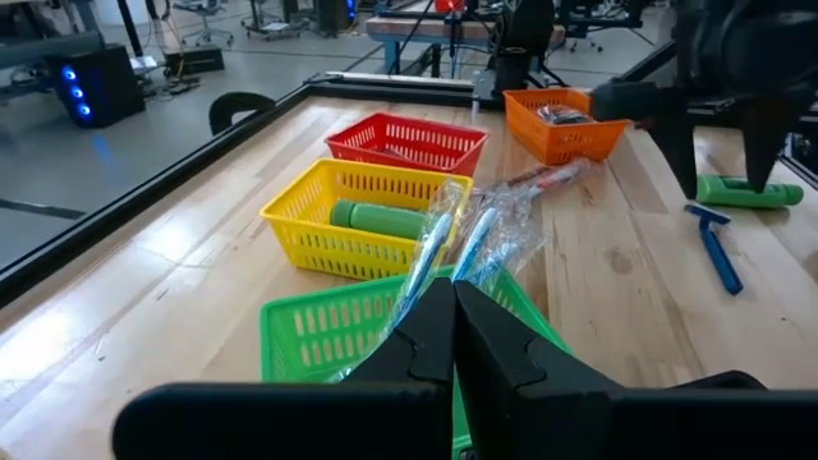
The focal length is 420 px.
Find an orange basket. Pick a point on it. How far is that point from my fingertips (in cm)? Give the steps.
Where the fingertips would meet: at (449, 306), depth ≈ 11.0 cm
Orange basket: at (557, 142), depth ≈ 53.5 cm
Ahead = object depth - fingertip depth = 53.5 - 11.0 = 42.5 cm
Right of the fingertips ≈ 17.9 cm
Down from the fingertips ≈ -13.8 cm
Straight-line distance = √(ahead² + right² + down²) = √(42.5² + 17.9² + (-13.8)²) = 48.1 cm
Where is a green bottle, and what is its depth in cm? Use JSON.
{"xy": [725, 191], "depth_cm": 45.3}
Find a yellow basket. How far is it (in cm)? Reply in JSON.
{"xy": [350, 253], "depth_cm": 33.9}
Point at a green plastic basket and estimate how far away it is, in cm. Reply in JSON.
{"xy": [322, 325], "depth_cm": 26.4}
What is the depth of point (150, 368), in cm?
28.7
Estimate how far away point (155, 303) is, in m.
0.340
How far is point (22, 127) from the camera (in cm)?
301.7
